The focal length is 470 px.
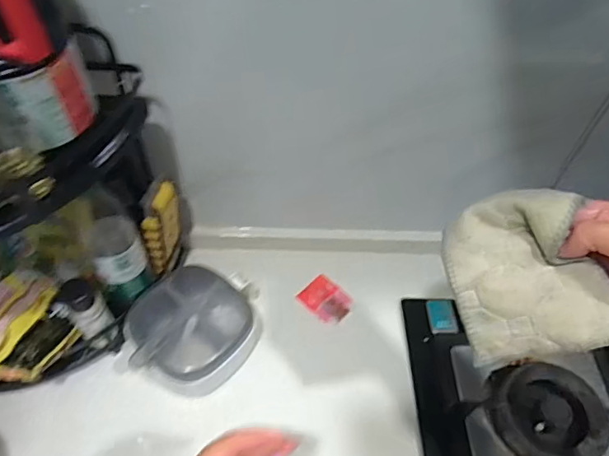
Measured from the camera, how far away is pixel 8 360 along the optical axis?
498mm

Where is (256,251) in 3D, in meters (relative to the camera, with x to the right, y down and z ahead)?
(-0.074, 0.036, 0.715)

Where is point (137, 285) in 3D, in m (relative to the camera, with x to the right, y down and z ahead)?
(-0.211, 0.072, 0.582)

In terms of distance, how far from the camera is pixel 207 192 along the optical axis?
0.694m

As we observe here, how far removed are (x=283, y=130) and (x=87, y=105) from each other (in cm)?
31.6

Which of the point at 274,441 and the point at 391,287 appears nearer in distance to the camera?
the point at 274,441

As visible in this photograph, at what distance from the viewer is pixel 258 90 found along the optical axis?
0.658 m

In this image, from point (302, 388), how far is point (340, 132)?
361mm

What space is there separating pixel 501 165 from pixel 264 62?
34.3 cm

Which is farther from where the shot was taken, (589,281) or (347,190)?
(347,190)

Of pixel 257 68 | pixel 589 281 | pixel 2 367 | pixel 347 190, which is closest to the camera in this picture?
pixel 589 281

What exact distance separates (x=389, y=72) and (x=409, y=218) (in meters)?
0.215

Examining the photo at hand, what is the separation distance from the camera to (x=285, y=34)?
624 millimetres

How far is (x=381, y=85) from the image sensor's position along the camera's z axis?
2.101 ft

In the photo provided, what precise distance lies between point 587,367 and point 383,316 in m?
0.267

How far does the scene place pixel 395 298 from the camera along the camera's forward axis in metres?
0.684

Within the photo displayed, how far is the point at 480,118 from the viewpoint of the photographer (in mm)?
602

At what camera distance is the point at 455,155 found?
25.38 inches

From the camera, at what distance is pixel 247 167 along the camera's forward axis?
70.1 cm

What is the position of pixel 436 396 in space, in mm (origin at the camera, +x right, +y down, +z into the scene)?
(164, 210, 592)

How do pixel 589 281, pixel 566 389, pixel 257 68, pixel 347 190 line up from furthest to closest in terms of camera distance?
pixel 347 190
pixel 257 68
pixel 566 389
pixel 589 281

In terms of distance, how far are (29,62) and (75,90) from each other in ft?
0.155

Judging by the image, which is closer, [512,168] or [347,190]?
[512,168]
